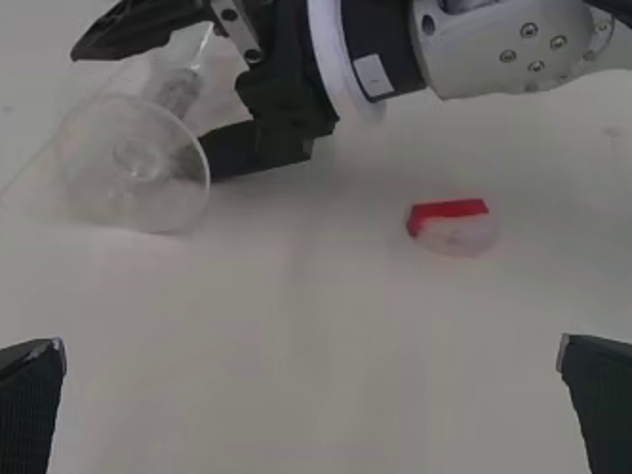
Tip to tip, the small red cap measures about four centimetres.
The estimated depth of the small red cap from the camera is thirty-four centimetres.
